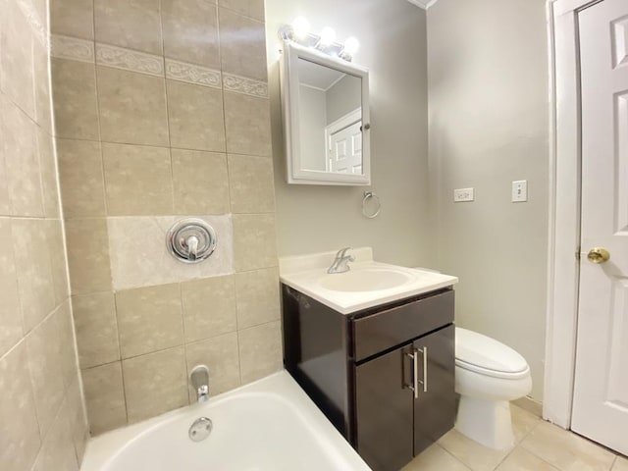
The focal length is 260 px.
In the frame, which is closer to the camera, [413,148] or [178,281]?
[178,281]

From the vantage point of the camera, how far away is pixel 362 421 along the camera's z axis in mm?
892

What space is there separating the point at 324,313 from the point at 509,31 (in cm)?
174

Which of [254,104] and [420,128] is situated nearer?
[254,104]

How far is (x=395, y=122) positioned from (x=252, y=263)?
128 centimetres

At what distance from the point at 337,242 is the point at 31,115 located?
1223mm

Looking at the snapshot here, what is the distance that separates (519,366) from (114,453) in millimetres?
1564

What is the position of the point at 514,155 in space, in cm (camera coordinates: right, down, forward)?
(108, -43, 139)

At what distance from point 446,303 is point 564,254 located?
2.18 ft

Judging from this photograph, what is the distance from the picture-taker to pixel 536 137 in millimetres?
1301

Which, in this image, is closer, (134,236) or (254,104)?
(134,236)

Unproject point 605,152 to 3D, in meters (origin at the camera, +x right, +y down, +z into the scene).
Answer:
(1.24, -0.35, 1.09)

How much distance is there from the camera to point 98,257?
0.86 metres

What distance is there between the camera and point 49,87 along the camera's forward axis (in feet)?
2.51

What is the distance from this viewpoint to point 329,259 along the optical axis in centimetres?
143

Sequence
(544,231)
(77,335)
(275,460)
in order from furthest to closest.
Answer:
1. (544,231)
2. (275,460)
3. (77,335)

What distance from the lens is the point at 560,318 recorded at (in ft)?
4.11

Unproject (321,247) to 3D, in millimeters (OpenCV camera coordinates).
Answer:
(41, 68, 1418)

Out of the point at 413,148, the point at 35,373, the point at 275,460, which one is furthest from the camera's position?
the point at 413,148

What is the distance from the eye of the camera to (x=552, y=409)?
130 centimetres

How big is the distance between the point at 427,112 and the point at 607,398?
1.79 m

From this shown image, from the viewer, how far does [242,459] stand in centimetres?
102

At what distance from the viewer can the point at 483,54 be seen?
4.85 ft
